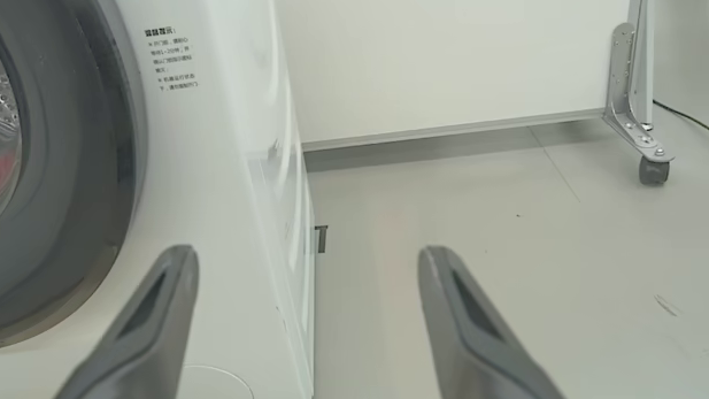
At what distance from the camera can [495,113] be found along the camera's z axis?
3.113ft

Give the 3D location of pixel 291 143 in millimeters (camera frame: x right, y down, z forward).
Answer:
(-75, -65, 658)

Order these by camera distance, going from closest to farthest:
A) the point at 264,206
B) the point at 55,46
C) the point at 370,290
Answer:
1. the point at 55,46
2. the point at 264,206
3. the point at 370,290

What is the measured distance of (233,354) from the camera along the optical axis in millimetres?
471

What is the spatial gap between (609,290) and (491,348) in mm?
657

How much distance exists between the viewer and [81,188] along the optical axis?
0.35 meters

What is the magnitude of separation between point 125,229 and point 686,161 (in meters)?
0.84

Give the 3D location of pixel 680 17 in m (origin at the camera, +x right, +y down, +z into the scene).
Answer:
(0.775, -0.434, 1.446)

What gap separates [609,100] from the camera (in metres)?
0.96

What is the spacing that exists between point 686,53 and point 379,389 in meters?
1.06

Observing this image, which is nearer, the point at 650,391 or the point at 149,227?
the point at 149,227

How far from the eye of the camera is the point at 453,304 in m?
0.09

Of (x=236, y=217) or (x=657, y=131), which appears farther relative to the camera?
(x=657, y=131)

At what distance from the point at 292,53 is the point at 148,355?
32.25 inches

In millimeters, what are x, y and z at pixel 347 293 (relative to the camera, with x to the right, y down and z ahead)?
(-10, 119, 712)

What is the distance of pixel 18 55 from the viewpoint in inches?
12.35

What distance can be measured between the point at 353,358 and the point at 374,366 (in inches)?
1.04

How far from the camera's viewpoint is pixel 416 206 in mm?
874

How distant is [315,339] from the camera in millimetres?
649

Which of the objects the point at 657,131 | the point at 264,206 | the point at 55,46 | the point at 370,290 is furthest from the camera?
the point at 657,131

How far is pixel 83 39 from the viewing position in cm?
30.3

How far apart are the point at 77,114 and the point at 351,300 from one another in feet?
1.47

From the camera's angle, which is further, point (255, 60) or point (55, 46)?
point (255, 60)
